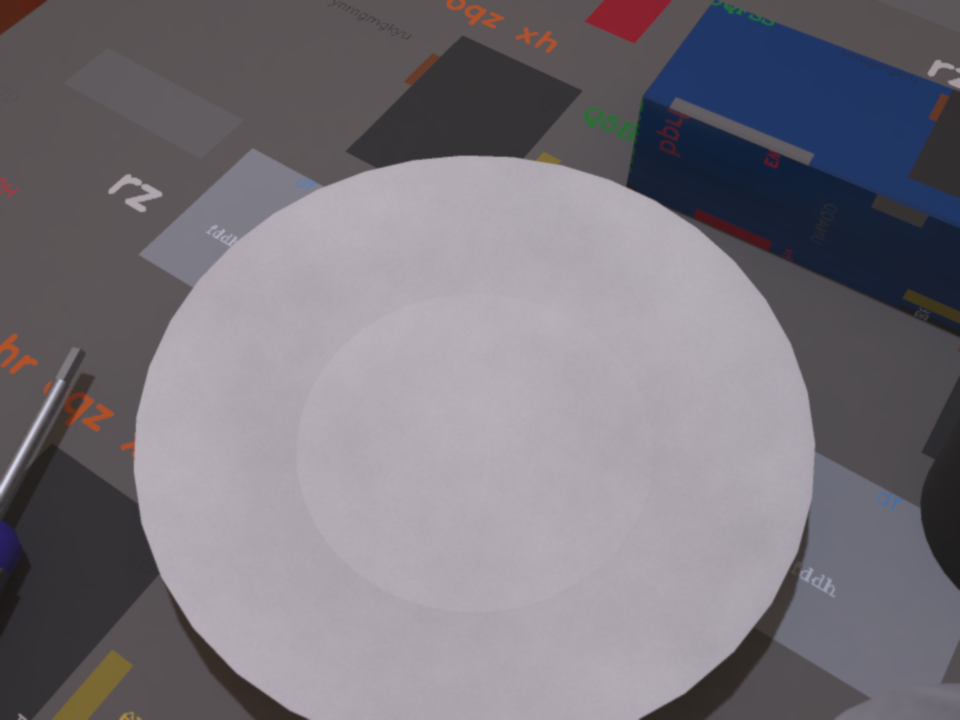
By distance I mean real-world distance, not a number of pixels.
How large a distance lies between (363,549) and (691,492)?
7.9 centimetres

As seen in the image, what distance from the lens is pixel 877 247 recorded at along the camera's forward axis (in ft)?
0.891

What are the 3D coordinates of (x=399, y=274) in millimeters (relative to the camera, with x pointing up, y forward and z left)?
(23, 281, 22)

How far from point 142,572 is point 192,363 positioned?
51 millimetres

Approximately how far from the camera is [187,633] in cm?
23.7

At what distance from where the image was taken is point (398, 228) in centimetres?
28.2

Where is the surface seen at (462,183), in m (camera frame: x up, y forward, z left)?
(0.049, 0.285, 0.005)

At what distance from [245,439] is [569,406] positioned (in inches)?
3.22

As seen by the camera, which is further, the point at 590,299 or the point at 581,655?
the point at 590,299

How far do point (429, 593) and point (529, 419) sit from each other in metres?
0.052

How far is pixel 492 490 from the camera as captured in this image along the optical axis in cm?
25.1

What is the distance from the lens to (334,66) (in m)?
0.336

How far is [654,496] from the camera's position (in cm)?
24.9

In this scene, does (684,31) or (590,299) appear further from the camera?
(684,31)

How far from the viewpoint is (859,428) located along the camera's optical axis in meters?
0.265

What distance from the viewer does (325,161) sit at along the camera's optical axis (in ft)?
1.031

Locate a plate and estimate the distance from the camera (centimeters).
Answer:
(474,449), 25.7 centimeters

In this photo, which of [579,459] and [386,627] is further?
[579,459]
